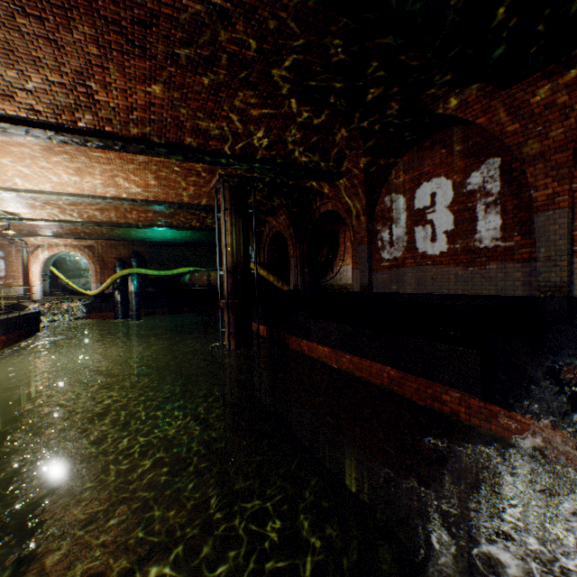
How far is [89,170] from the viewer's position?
891cm

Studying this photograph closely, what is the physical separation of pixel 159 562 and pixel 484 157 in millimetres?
11669

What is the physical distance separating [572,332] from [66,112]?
966cm

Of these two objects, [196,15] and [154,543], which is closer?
[196,15]

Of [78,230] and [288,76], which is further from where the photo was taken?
[78,230]

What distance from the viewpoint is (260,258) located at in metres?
18.4

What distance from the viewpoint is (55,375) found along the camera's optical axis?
19.4 metres

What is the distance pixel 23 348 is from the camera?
13.6 meters

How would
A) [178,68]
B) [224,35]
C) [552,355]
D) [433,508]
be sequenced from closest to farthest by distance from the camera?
[552,355]
[224,35]
[178,68]
[433,508]

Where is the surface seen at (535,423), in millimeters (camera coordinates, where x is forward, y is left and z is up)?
(3783, -3233, -1767)

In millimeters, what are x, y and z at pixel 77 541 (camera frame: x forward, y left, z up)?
(7395, 5396, -6482)

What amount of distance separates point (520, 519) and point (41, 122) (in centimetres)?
1050

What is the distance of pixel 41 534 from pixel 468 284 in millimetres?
12439

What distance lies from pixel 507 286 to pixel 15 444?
16676 millimetres

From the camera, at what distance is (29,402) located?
13789mm

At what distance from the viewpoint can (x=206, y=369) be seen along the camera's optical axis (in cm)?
2002

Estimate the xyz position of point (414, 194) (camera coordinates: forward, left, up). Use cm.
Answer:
(797, -348, 260)

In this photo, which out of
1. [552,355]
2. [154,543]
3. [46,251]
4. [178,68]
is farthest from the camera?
[46,251]

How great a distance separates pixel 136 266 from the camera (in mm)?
23000

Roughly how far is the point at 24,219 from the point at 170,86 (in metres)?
12.8

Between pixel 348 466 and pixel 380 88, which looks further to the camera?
pixel 348 466

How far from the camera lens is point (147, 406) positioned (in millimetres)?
15320

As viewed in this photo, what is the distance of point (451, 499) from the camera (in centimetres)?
490
